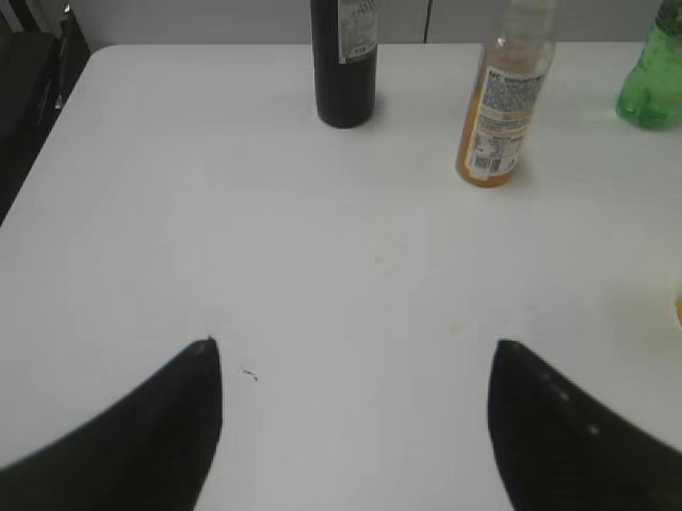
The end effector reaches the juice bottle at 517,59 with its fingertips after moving 5 inches to the right, 2 inches up and 11 inches forward.
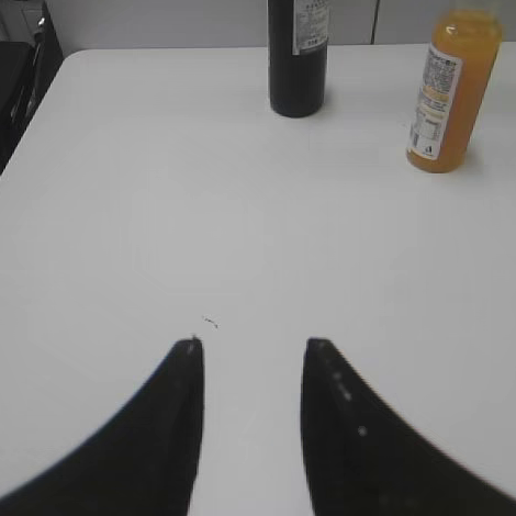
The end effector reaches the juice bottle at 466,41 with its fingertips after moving 7 inches to the right, 3 inches up and 13 inches forward.
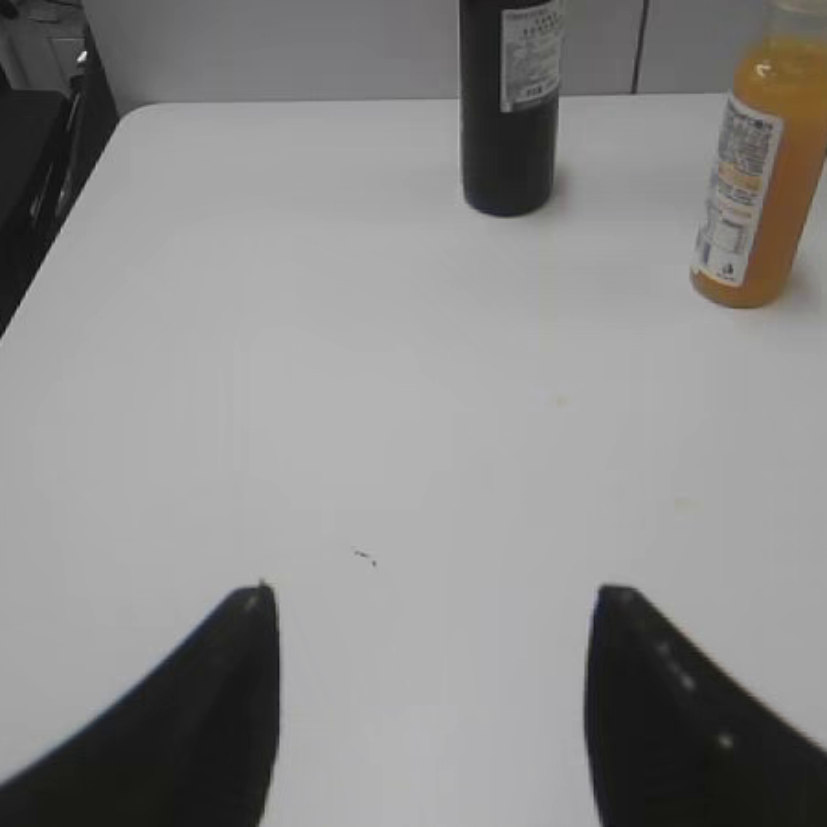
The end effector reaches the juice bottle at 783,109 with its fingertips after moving 6 inches to the right, 2 inches up and 13 inches forward.
